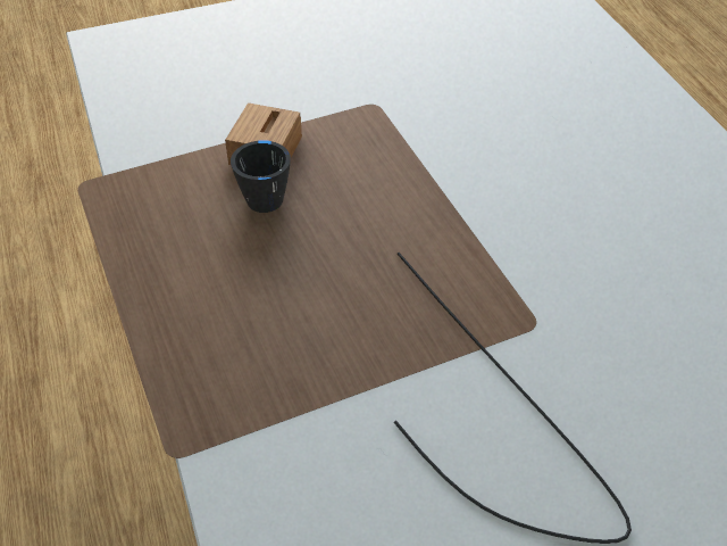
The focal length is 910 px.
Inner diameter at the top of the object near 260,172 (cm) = 6
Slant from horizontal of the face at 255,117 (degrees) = 0
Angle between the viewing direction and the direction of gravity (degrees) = 42
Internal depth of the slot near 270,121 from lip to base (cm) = 1
